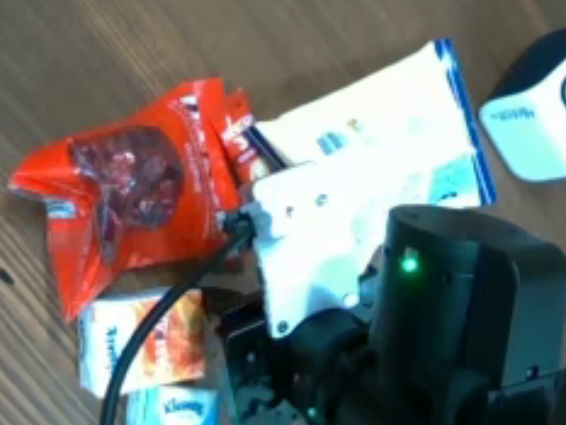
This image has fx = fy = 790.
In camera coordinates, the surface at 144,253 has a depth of 18 in.
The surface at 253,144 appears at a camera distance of 19 in.
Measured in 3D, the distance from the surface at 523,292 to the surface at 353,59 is 13 in.
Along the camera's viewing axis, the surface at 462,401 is 13 in out.
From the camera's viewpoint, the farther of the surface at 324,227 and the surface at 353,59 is the surface at 353,59.
